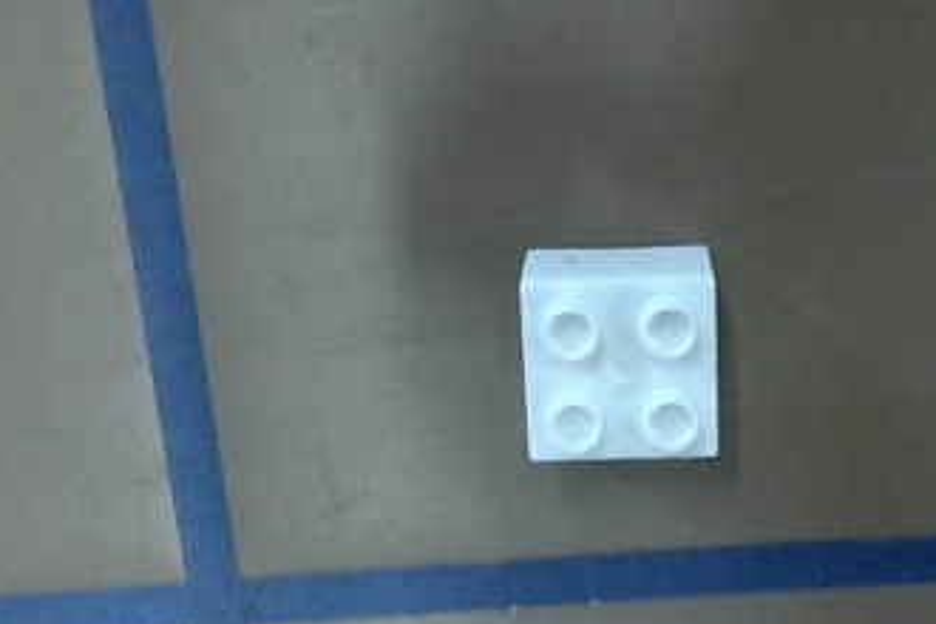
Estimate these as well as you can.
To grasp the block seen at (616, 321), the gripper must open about 31 millimeters.
